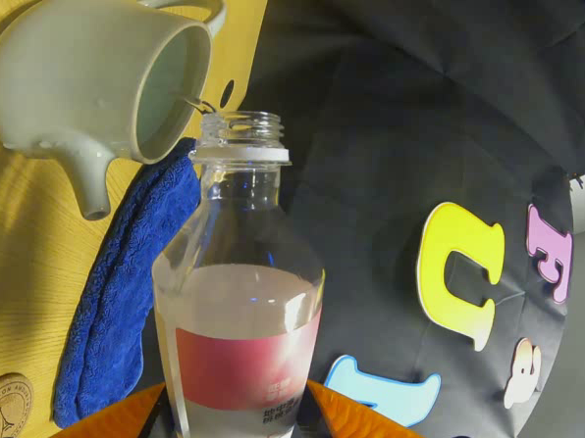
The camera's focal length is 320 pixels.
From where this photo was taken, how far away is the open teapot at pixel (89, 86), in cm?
approx. 5.3 cm

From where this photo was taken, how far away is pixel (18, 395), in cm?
approx. 8.9 cm

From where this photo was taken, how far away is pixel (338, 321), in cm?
approx. 52.2 cm

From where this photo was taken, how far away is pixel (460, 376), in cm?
approx. 56.4 cm

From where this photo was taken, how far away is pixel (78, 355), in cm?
approx. 14.9 cm

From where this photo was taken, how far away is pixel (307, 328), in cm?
approx. 9.2 cm

